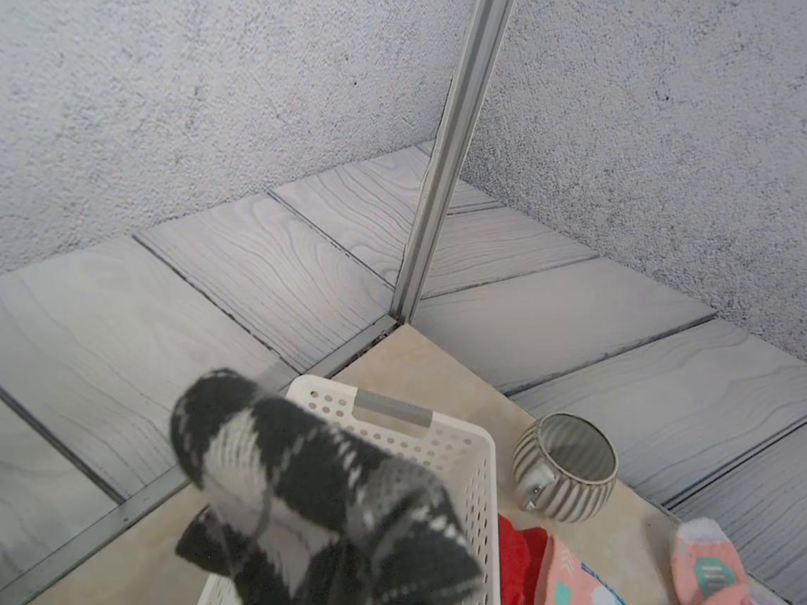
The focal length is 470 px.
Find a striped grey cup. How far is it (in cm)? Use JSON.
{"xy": [553, 489], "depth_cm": 46.5}
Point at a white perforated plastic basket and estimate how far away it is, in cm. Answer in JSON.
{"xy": [449, 446], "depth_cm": 47.6}
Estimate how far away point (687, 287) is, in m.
0.502
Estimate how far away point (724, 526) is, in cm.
55.3
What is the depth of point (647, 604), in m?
0.458
